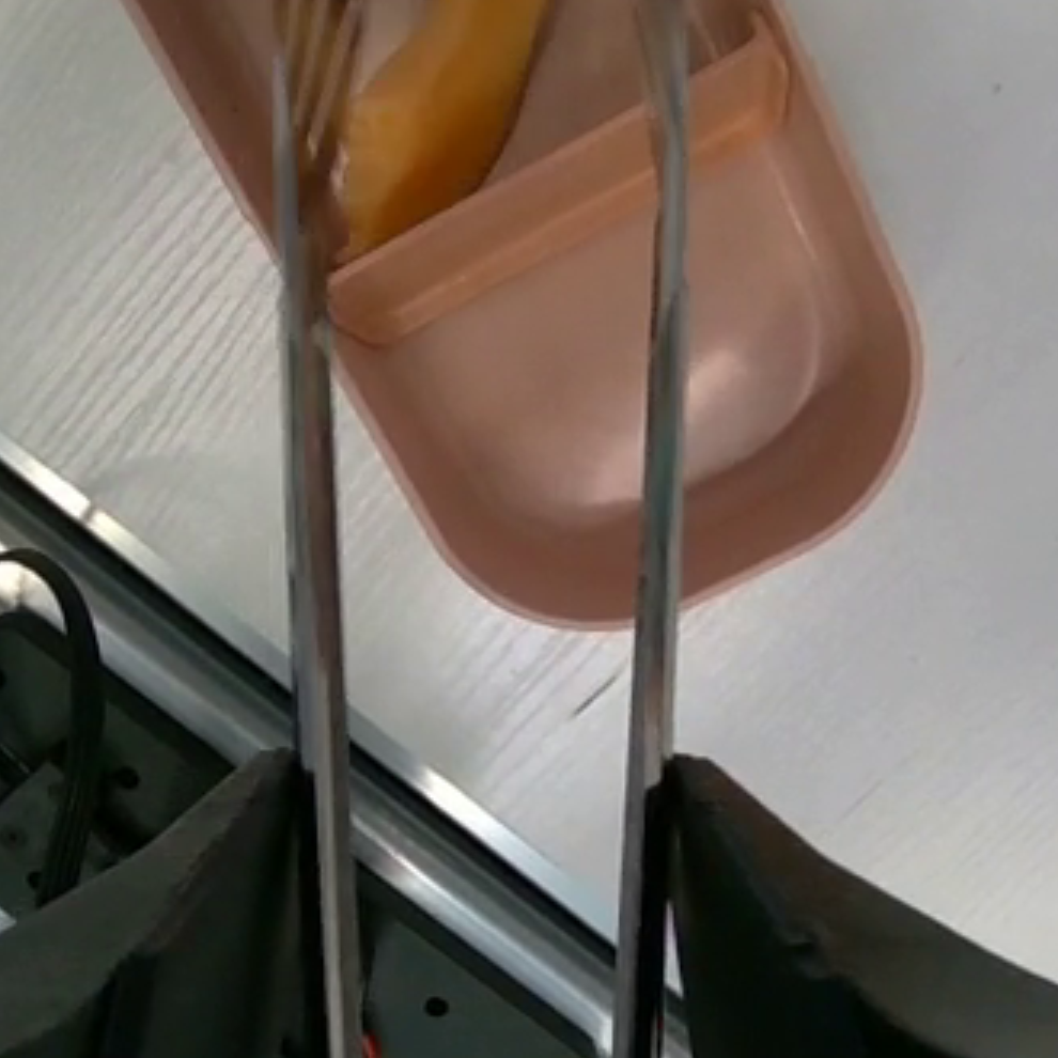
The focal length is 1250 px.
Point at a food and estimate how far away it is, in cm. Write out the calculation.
Location: (428, 123)
Edge pixels: (405, 43), (516, 105)
Apparent size = √((516 - 405)² + (105 - 43)²) = 127 px
Real size ≈ 2.5 cm
Depth = focal length × real size / apparent size = 1250 × 2.5 / 127 = 24.6 cm
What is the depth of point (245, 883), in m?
0.109
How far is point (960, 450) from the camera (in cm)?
28.3
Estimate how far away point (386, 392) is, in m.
0.263
